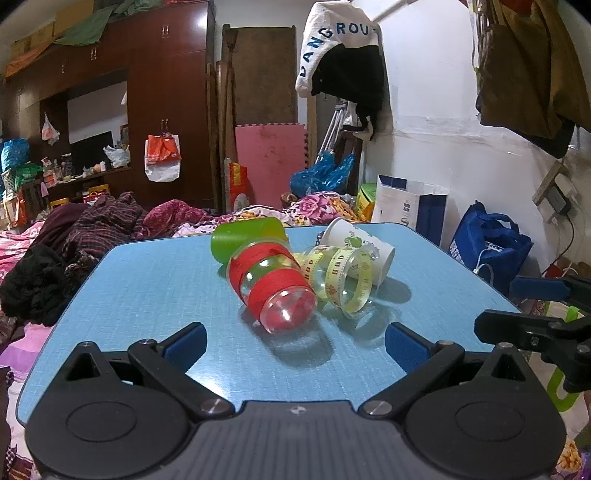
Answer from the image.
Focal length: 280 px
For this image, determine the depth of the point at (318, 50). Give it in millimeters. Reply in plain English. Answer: It's 959 millimeters away.
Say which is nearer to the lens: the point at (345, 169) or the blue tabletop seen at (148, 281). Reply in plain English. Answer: The nearer one is the blue tabletop seen at (148, 281).
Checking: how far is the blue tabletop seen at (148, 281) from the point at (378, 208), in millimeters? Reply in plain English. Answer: About 814 millimeters, straight-line.
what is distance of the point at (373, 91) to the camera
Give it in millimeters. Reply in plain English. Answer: Around 1121 millimeters.
